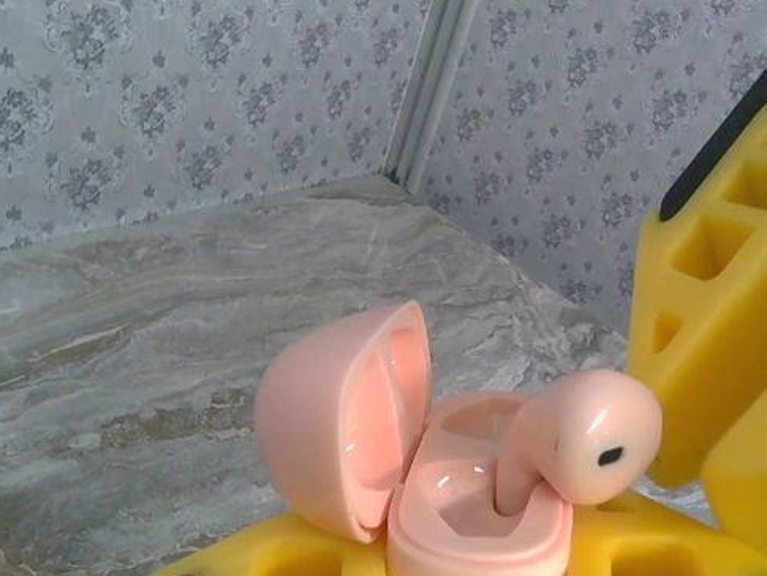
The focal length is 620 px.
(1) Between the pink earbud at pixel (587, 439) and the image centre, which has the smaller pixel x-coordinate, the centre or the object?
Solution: the centre
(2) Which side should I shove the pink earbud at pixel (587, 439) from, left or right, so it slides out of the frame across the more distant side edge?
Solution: right
